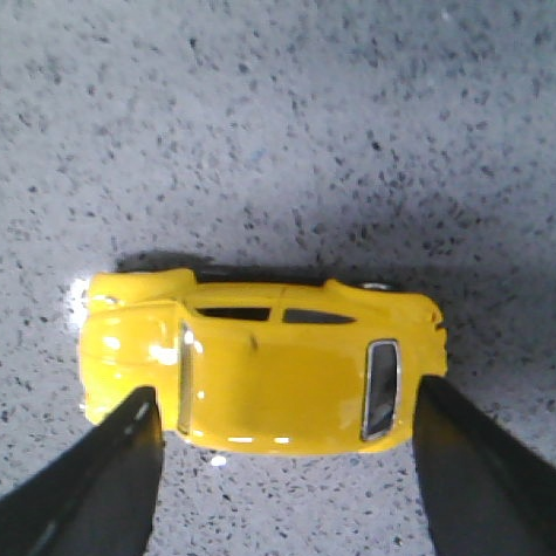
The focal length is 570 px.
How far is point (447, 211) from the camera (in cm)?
16.3
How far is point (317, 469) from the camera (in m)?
0.176
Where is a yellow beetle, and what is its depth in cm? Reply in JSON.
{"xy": [259, 368], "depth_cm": 13.9}
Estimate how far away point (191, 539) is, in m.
0.184
